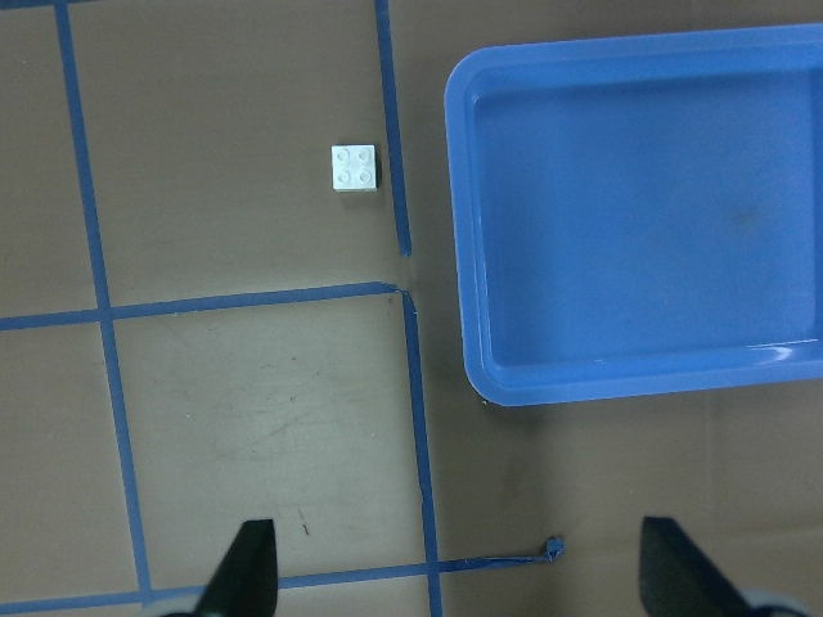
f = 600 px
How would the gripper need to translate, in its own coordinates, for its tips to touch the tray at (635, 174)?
160 millimetres right, then 130 millimetres up, then 329 millimetres forward.
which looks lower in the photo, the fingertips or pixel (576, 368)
The fingertips.
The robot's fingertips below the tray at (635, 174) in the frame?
Yes.
